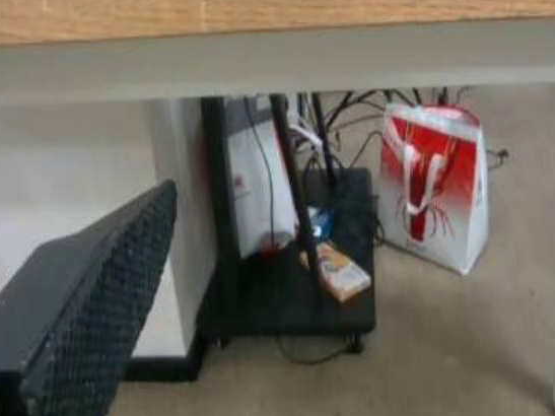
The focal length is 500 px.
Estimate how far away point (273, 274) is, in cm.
130.4
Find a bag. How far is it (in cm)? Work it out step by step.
Position in the image: (433, 203)
Opposite edges: (380, 186), (486, 191)
Size in pixels = sqrt((486 - 380)^2 + (191 - 186)^2) = 106 px
True size ≈ 31.3 cm
Depth = focal length * true size / size in pixels = 500 * 31.3 / 106 = 147.6 cm
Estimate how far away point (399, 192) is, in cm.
148.2
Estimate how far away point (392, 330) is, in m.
1.245
